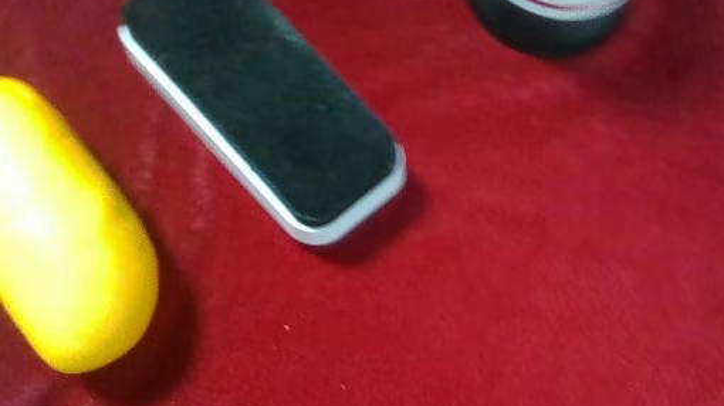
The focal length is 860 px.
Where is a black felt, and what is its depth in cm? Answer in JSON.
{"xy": [291, 117], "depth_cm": 35.0}
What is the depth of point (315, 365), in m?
0.36
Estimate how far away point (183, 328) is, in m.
0.36
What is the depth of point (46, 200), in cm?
31.1
